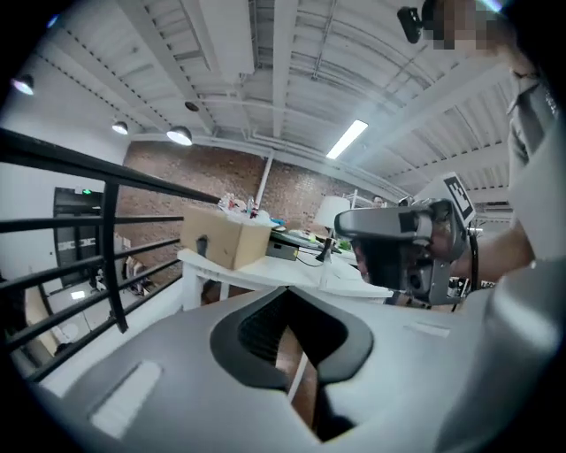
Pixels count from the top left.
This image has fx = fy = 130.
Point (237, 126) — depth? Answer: Looking through the camera, point (237, 126) is about 10 feet away.
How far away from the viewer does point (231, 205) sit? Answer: The distance between the camera and point (231, 205) comes out to 4 feet.
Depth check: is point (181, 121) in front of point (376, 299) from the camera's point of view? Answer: no
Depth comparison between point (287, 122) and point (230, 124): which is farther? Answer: Seen from the camera, of point (287, 122) and point (230, 124) the further one is point (230, 124).
